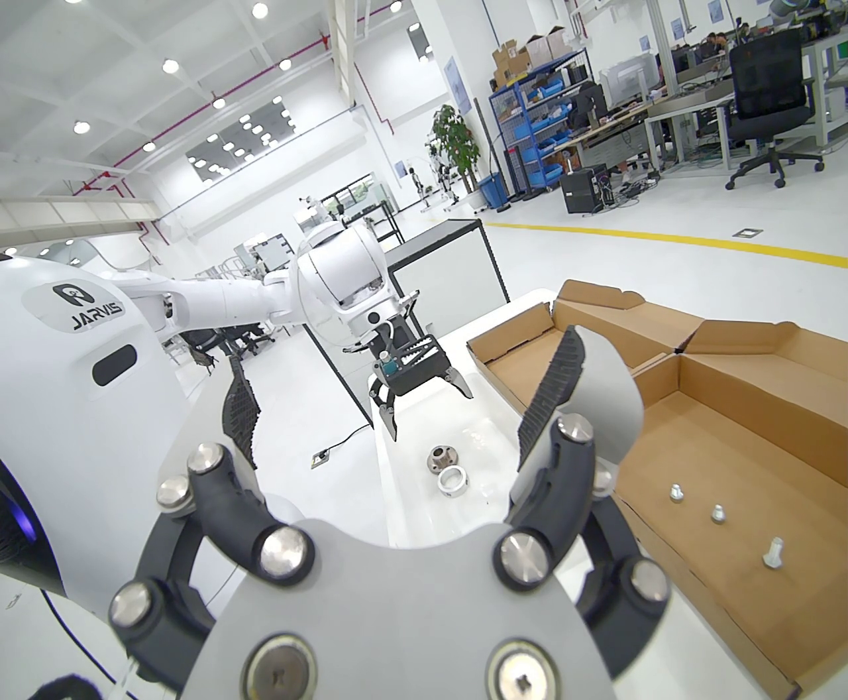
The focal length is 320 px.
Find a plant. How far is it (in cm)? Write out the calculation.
Location: (454, 137)
Endpoints: (446, 156), (473, 139)
Span in the image = √((473 − 446)² + (156 − 139)²) = 32 px
Actual span ≈ 48.9 cm
Distance = focal length × actual span / span in the image = 320 × 48.9 / 32 = 489.0 cm
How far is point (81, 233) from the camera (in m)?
4.98
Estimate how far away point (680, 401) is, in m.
0.45
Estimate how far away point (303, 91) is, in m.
5.85
